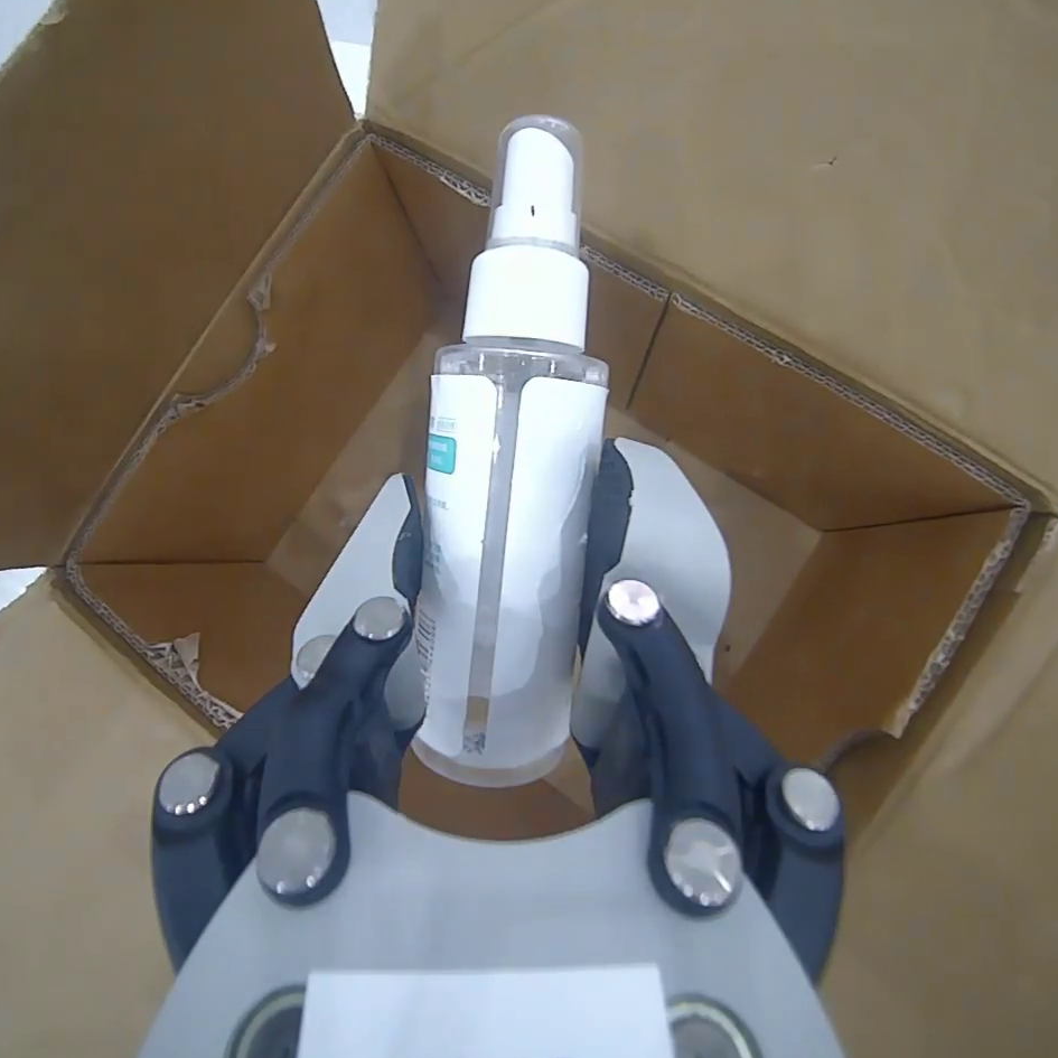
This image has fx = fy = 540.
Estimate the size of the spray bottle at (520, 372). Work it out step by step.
Actual span ≈ 15.0 cm
Endpoints: (474, 783), (550, 118)
Apparent span = √((550 - 474)² + (783 - 118)²) = 669 px
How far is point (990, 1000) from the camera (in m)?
0.13
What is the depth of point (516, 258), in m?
0.11
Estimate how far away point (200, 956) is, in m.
0.05
